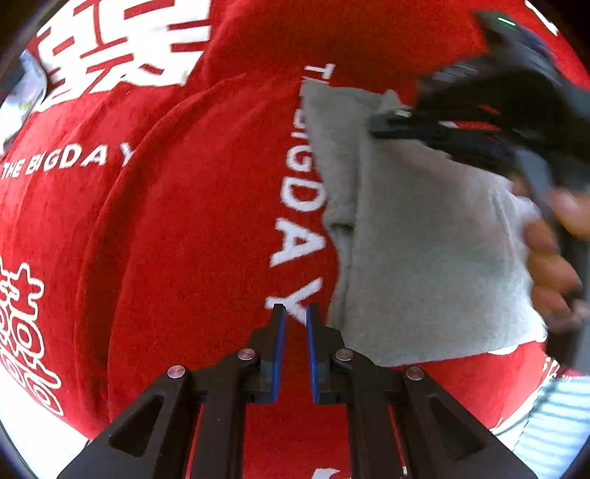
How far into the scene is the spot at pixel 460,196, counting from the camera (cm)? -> 14.7 cm.
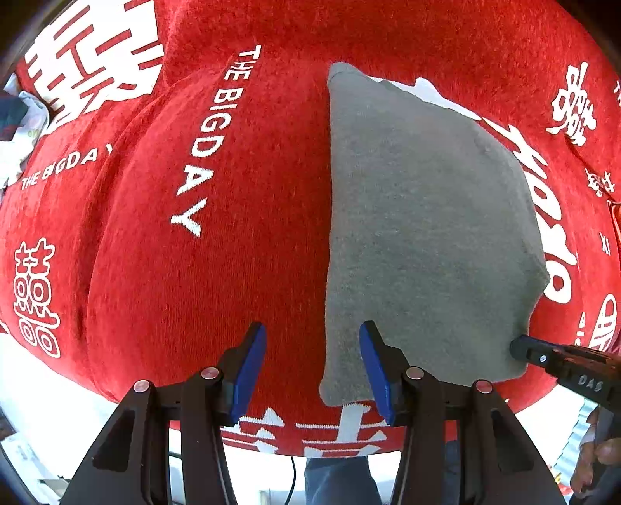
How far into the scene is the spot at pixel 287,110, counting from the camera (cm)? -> 19.8 cm.
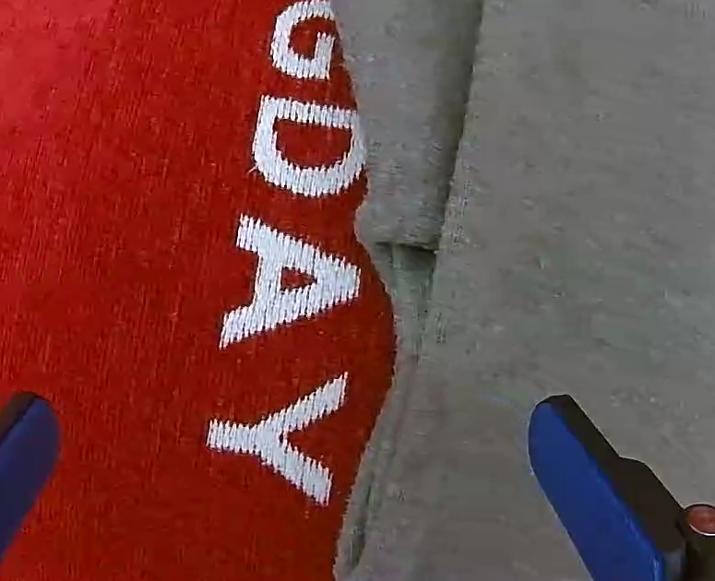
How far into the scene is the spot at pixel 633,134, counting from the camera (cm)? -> 13.8 cm.
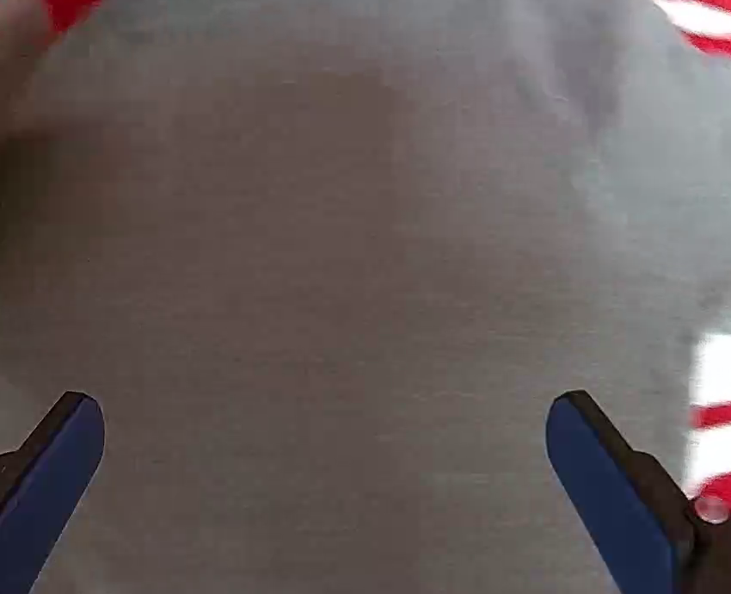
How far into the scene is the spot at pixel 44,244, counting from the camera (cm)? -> 21.3 cm.
